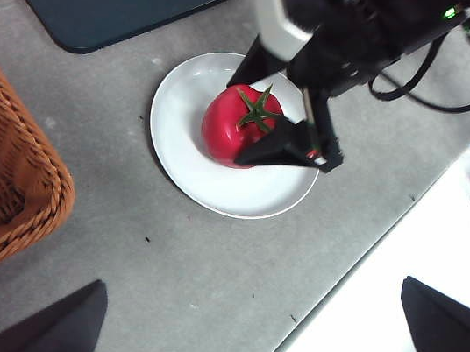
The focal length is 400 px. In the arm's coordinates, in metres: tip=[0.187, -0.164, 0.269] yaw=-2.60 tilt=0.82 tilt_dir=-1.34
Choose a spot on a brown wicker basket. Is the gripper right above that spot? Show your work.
Brown wicker basket: at (3, 158)
Where the gripper would land: (165, 340)
Offset right in the image ≈ -0.141 m
Offset up in the image ≈ 0.132 m
Image right, in the arm's axes = (cos(yaw), sin(yaw)) = (cos(-2.60), sin(-2.60)) = (-0.857, -0.516)
Image up, in the arm's axes = (-sin(yaw), cos(yaw)) = (0.516, -0.857)
Move = offset right · image right + offset up · image up = -0.141 · (-0.857, -0.516) + 0.132 · (0.516, -0.857) = (0.189, -0.040) m
New position = tip + move = (0.187, -0.164) + (0.189, -0.040) = (0.376, -0.204) m
Distance to move = √(0.189² + (-0.040)²) = 0.193 m
Lined up (within 0.02 m)? 0.193 ≥ 0.02, so no
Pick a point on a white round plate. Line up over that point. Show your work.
White round plate: at (188, 158)
Where the gripper would land: (165, 340)
Offset right in the image ≈ 0.007 m
Offset up in the image ≈ 0.170 m
Image right, in the arm's axes = (cos(yaw), sin(yaw)) = (cos(-2.60), sin(-2.60)) = (-0.857, -0.516)
Image up, in the arm's axes = (-sin(yaw), cos(yaw)) = (0.516, -0.857)
Move = offset right · image right + offset up · image up = 0.007 · (-0.857, -0.516) + 0.170 · (0.516, -0.857) = (0.082, -0.149) m
New position = tip + move = (0.187, -0.164) + (0.082, -0.149) = (0.269, -0.313) m
Distance to move = √(0.082² + (-0.149)²) = 0.170 m
Already lined up (within 0.02 m)? 0.170 ≥ 0.02, so no
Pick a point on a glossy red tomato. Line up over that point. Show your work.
Glossy red tomato: at (232, 127)
Where the gripper would land: (165, 340)
Offset right in the image ≈ 0.036 m
Offset up in the image ≈ 0.174 m
Image right, in the arm's axes = (cos(yaw), sin(yaw)) = (cos(-2.60), sin(-2.60)) = (-0.857, -0.516)
Image up, in the arm's axes = (-sin(yaw), cos(yaw)) = (0.516, -0.857)
Move = offset right · image right + offset up · image up = 0.036 · (-0.857, -0.516) + 0.174 · (0.516, -0.857) = (0.059, -0.168) m
New position = tip + move = (0.187, -0.164) + (0.059, -0.168) = (0.246, -0.332) m
Distance to move = √(0.059² + (-0.168)²) = 0.178 m
Already lined up (within 0.02 m)? 0.178 ≥ 0.02, so no
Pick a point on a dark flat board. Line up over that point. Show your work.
Dark flat board: at (127, 9)
Where the gripper would land: (165, 340)
Offset right in the image ≈ -0.070 m
Offset up in the image ≈ 0.327 m
Image right, in the arm's axes = (cos(yaw), sin(yaw)) = (cos(-2.60), sin(-2.60)) = (-0.857, -0.516)
Image up, in the arm's axes = (-sin(yaw), cos(yaw)) = (0.516, -0.857)
Move = offset right · image right + offset up · image up = -0.070 · (-0.857, -0.516) + 0.327 · (0.516, -0.857) = (0.229, -0.244) m
New position = tip + move = (0.187, -0.164) + (0.229, -0.244) = (0.416, -0.408) m
Distance to move = √(0.229² + (-0.244)²) = 0.335 m
Already lined up (within 0.02 m)? 0.335 ≥ 0.02, so no
